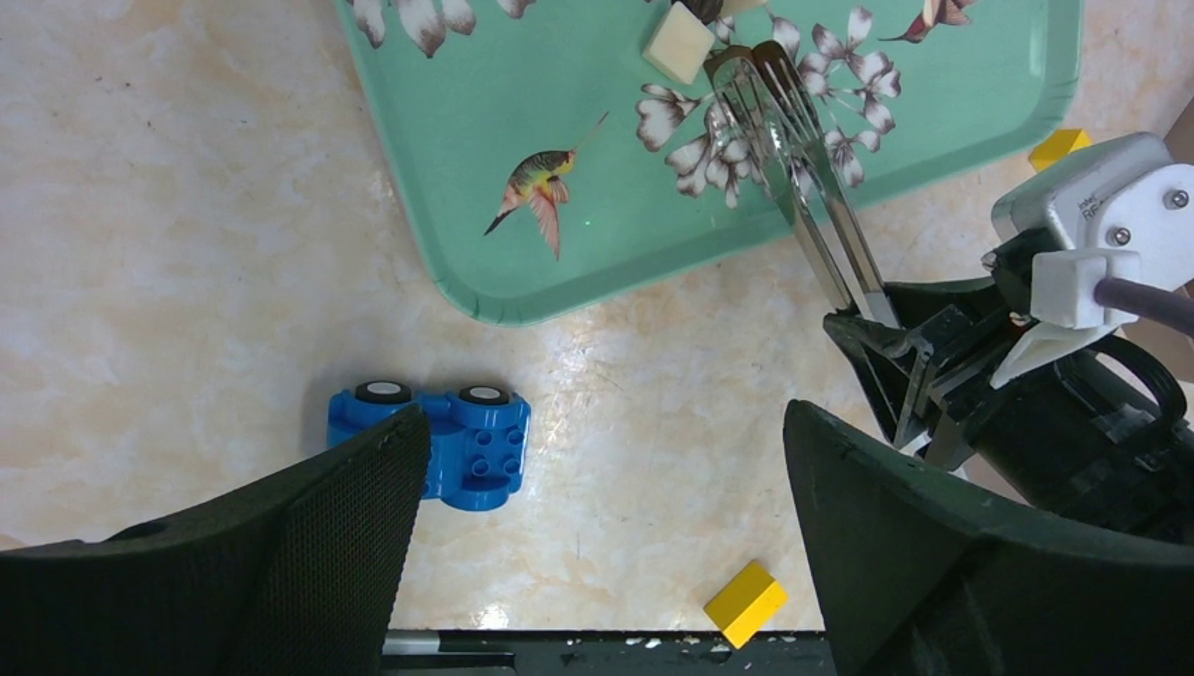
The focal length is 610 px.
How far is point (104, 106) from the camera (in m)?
0.23
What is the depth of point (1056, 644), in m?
0.06
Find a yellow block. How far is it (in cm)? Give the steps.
Location: (752, 597)
Endpoints: (721, 628), (772, 577)
Span in the image = sqrt((772 - 721)**2 + (628 - 577)**2) = 72 px
Real span ~ 4.8 cm
Depth = focal length * real span / span in the image = 610 * 4.8 / 72 = 40.7 cm
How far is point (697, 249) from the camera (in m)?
0.34
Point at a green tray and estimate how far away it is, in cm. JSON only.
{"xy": [503, 99], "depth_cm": 27.9}
